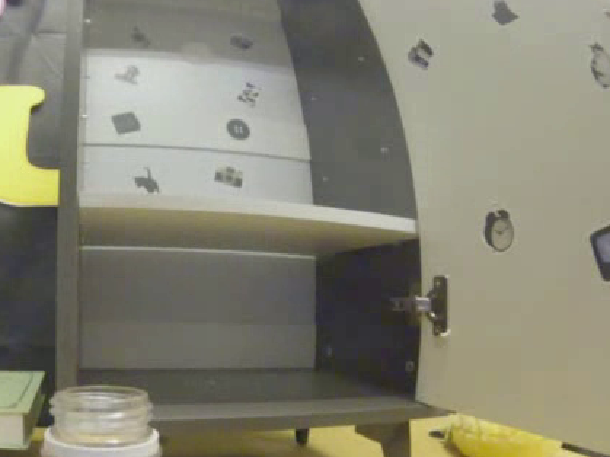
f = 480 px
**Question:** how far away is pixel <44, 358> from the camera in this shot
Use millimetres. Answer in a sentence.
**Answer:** The depth is 690 mm.

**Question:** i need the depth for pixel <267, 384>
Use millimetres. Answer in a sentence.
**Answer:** It's roughly 533 mm from the lens.

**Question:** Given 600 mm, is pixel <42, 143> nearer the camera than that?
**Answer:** no

